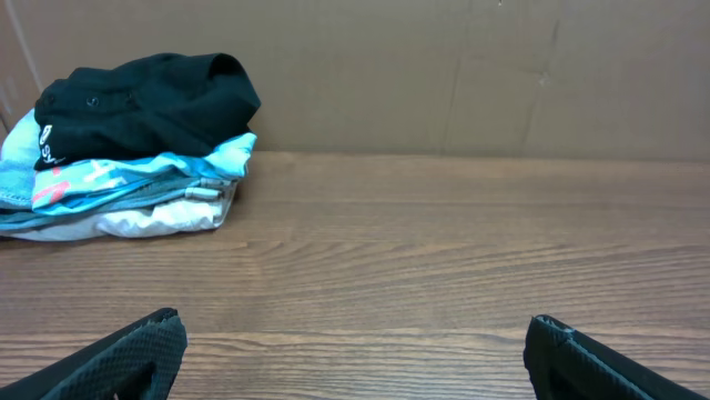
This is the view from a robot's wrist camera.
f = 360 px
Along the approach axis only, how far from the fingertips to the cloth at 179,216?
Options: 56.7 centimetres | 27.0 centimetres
27.0 centimetres
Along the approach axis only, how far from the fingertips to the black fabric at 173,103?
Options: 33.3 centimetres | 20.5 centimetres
33.3 centimetres
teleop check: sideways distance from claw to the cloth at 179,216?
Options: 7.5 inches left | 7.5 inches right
7.5 inches left
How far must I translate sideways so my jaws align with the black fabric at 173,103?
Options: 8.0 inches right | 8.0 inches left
8.0 inches left
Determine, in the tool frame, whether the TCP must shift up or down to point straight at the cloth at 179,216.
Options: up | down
down
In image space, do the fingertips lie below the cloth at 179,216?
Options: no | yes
yes
